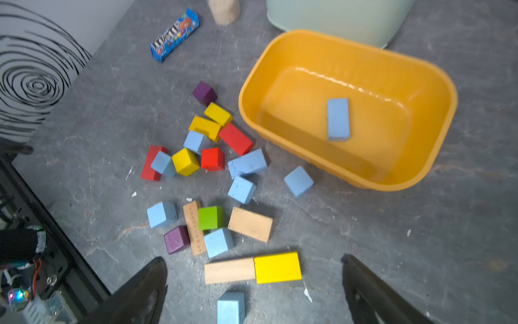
(1) What left/right and up/down correction puts the tub seen at (294,83) dead ahead of the jaws, in cm? Tell me briefly.
Solution: Approximately 6.9 cm to the right and 5.9 cm up.
(2) which direction should the robot hand go, and how much, to face the outlying cube seen at (230,306) straight on
Answer in cm. Reply in plain English.
Solution: 3.0 cm to the left and 16.9 cm down to line up with the outlying cube seen at (230,306).
(3) State the up/down offset of the wood brick seen at (229,270) from the gripper's pointing line in the gripper's frame. Answer in cm. Answer in a sentence.
Solution: Offset is 15.5 cm down.
